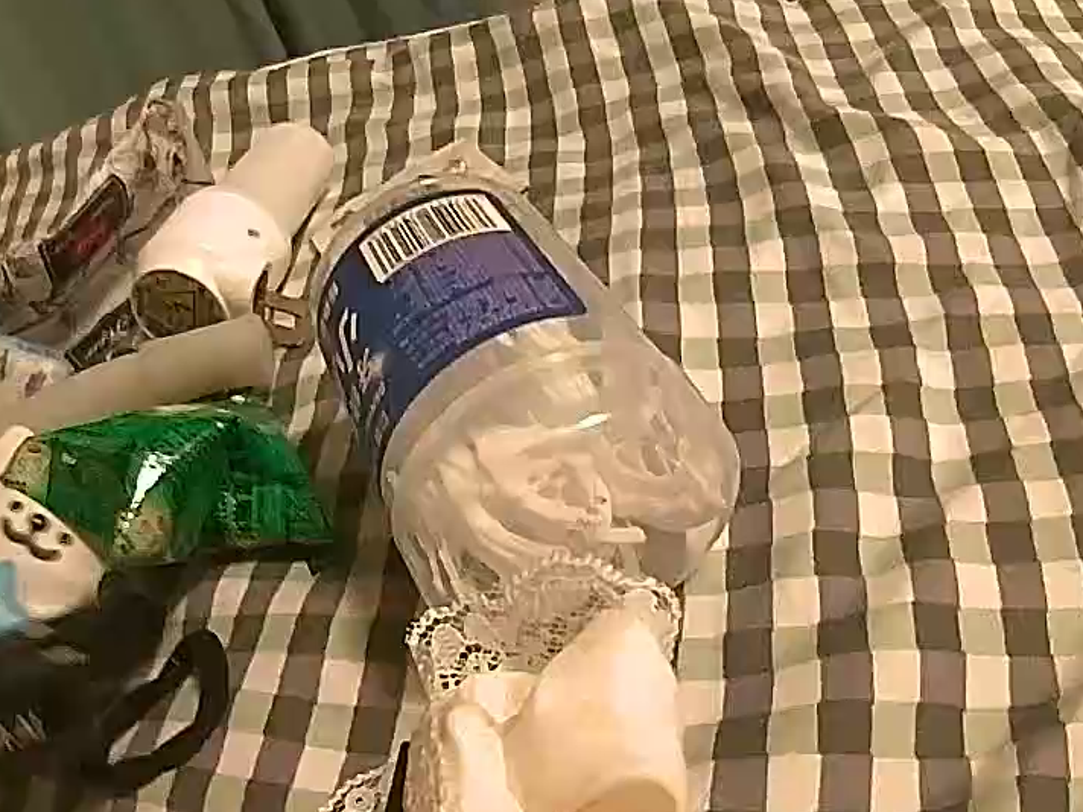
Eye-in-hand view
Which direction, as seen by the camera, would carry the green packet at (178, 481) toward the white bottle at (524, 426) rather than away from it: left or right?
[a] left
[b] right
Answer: b
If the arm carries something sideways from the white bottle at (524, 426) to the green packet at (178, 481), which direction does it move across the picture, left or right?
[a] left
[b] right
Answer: a
